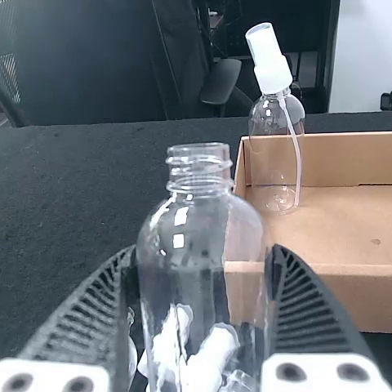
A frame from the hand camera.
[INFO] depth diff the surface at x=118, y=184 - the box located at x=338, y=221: 10 centimeters.
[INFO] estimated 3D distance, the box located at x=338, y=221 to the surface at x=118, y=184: 23 centimeters.
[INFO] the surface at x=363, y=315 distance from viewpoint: 22 centimeters.
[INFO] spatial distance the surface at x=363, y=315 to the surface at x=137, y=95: 67 centimeters.
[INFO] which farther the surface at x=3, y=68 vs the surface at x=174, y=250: The surface at x=3, y=68.
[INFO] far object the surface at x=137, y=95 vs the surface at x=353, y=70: The surface at x=353, y=70.
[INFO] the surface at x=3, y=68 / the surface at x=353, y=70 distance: 138 centimeters.
